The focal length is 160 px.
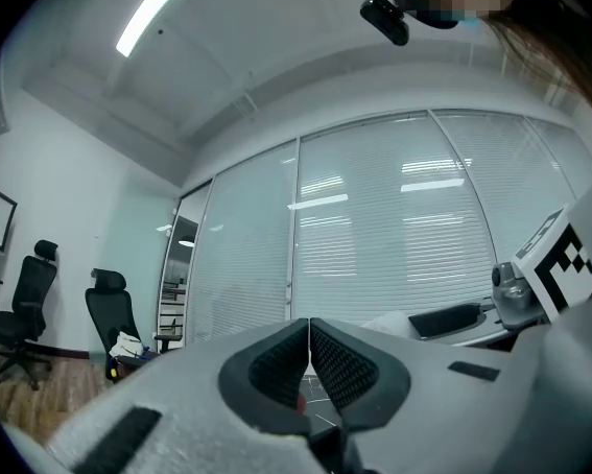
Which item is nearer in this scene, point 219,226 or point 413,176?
point 413,176

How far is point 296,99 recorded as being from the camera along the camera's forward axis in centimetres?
154.7

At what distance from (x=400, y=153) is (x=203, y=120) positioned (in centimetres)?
265.7

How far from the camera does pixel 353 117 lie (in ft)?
3.413

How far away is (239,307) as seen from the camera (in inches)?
37.76

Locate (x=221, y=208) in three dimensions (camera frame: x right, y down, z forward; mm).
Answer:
(-689, -268, 1395)

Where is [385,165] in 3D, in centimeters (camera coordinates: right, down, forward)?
(53.7, -44.0, 82.6)

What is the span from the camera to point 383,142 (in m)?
0.881

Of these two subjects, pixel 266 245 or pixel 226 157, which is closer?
pixel 266 245

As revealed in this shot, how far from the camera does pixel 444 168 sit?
653 millimetres

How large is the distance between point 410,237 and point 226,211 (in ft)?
4.547

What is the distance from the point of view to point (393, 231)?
0.702 m

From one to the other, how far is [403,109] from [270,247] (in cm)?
145.0

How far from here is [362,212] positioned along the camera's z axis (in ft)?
2.629

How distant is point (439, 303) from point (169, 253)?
313.2 cm

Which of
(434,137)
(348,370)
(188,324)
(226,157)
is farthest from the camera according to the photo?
(226,157)

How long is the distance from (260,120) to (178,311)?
2985mm

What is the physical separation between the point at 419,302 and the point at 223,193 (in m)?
1.709

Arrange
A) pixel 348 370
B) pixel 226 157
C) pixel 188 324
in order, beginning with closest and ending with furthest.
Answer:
1. pixel 348 370
2. pixel 188 324
3. pixel 226 157

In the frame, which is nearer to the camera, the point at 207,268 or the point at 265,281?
the point at 265,281

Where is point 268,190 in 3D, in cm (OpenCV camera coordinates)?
(-20.8, -35.3, 117.2)

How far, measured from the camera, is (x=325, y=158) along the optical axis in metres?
1.044

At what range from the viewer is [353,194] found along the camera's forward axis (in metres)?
0.859
